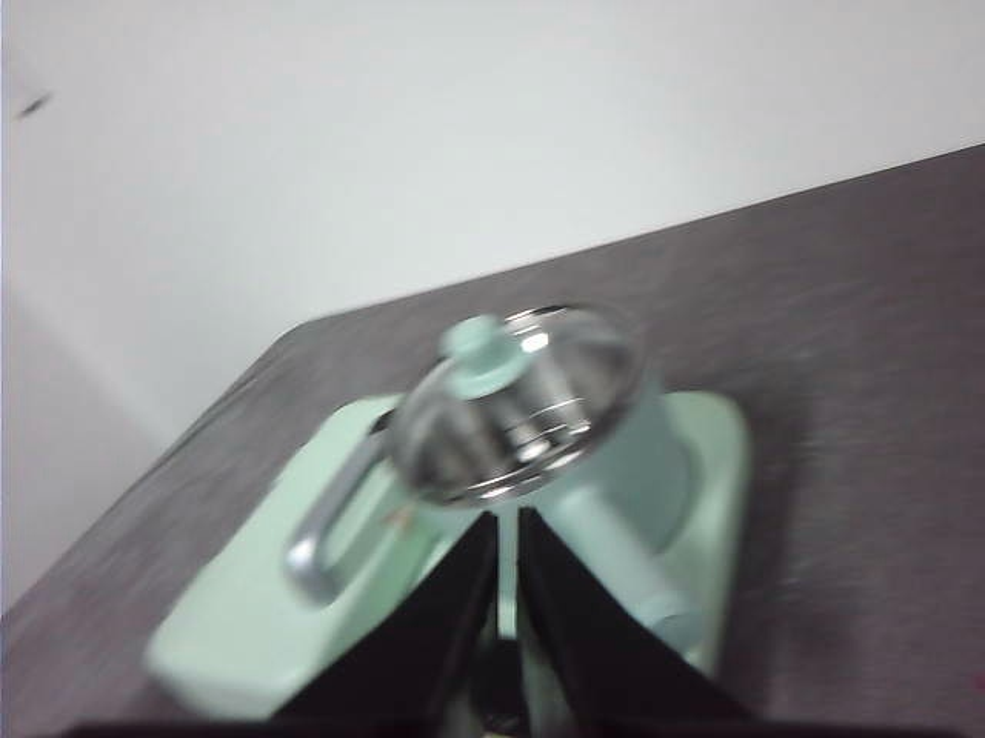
The distance separating the small steamer at column 533, row 408 from the fingertips is 0.280 m.
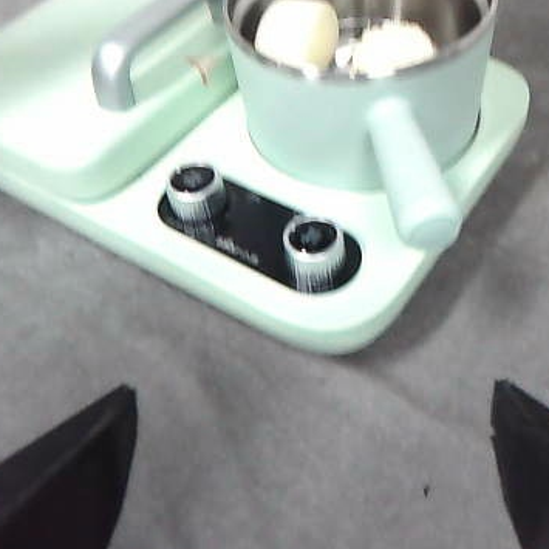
The distance separating the pot at column 364, row 85 from the fingertips is 0.258 m.
